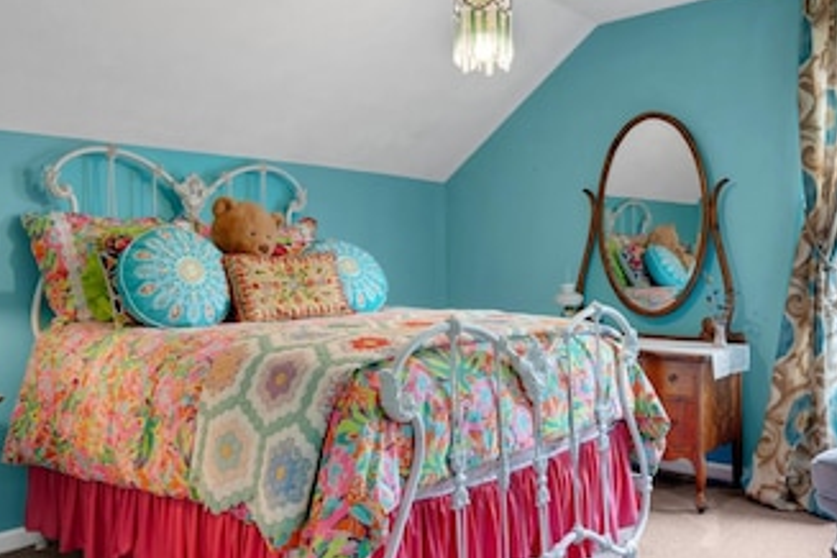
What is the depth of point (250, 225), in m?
3.517
